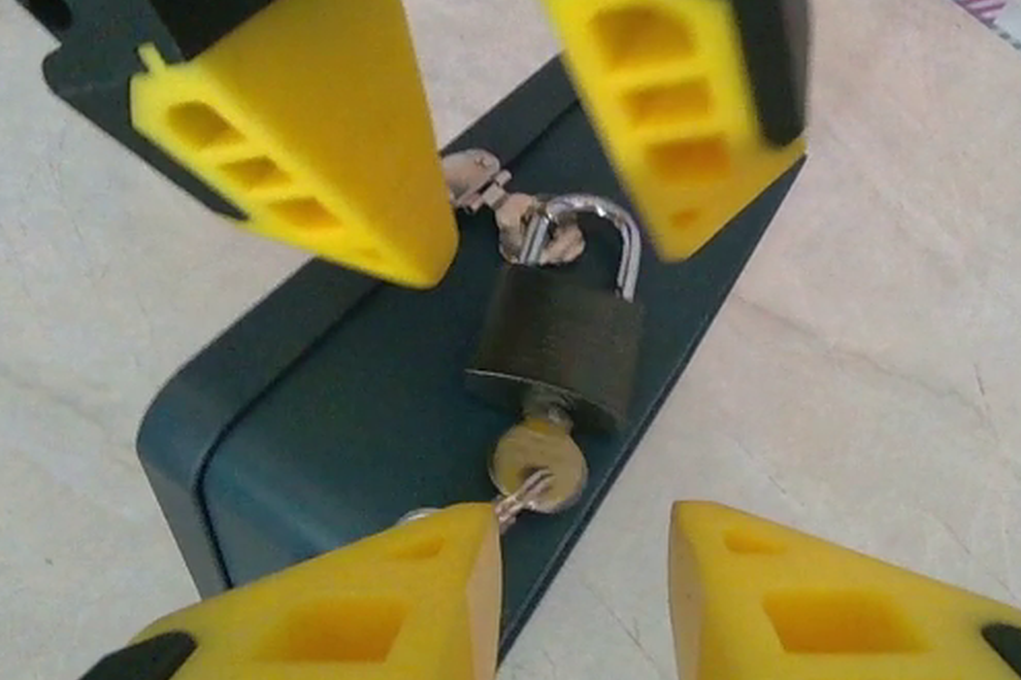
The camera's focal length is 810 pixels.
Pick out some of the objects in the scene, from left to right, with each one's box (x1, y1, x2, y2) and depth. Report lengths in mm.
1. dark plastic box: [138, 60, 796, 651], 151 mm
2. black padlock: [466, 194, 644, 433], 151 mm
3. metal key: [489, 406, 588, 513], 144 mm

